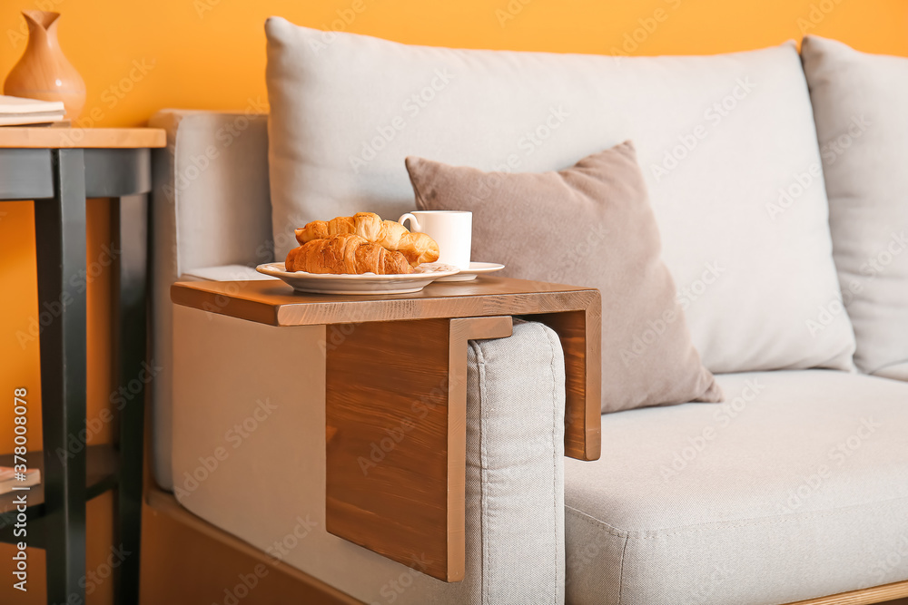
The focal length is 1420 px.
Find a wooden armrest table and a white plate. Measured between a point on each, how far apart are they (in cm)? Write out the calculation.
Wooden armrest table: at (414, 396), depth ≈ 141.4 cm
White plate: at (359, 279), depth ≈ 131.8 cm
Difference in the image plane ≈ 12.5 cm
Depth difference = 141.4 - 131.8 = 9.6 cm
Total distance = sqrt(difference in the image plane^2 + depth difference^2) = sqrt(12.5^2 + 9.6^2) = 15.8 cm
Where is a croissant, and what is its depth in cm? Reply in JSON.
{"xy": [376, 236], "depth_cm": 138.9}
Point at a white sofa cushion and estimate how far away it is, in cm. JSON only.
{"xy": [565, 121], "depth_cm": 196.3}
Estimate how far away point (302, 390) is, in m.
1.60
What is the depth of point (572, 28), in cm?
244.4
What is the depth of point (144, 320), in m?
1.94
